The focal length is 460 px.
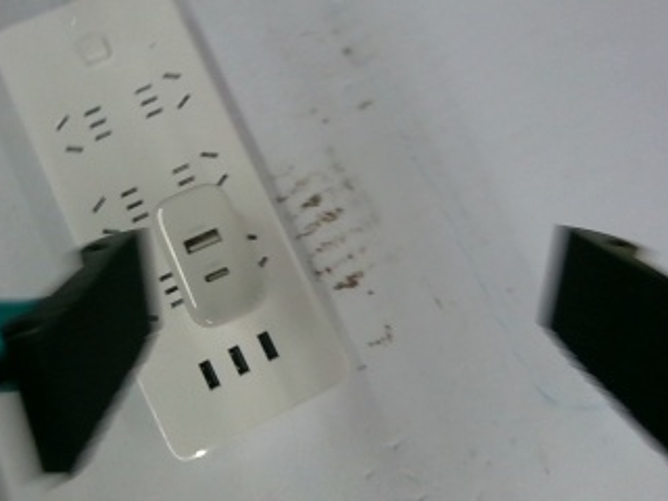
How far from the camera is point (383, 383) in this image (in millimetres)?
230

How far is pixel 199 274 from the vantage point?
196mm

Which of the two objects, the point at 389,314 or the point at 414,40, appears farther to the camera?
the point at 414,40

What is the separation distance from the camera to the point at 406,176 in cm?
24.5

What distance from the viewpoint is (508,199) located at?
0.822 ft

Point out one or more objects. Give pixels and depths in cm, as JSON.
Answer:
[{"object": "strip", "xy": [165, 199], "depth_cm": 19.8}, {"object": "charger block", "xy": [207, 264], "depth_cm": 19.7}]

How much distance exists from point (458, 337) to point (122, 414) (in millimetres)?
171

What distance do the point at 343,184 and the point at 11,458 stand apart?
209mm

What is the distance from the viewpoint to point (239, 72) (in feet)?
0.786

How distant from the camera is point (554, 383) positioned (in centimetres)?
24.1

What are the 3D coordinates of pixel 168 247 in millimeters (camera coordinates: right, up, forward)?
(-73, 1, 196)

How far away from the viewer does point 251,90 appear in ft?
0.785

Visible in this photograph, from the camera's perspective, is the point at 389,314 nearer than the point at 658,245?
Yes

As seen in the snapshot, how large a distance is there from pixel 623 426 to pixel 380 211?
0.167m

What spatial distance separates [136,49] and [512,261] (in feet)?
0.707

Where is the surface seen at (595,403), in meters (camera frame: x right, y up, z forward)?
(0.135, -0.079, 0.243)

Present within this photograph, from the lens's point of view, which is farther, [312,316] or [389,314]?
[389,314]

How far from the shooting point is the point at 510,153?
9.99 inches
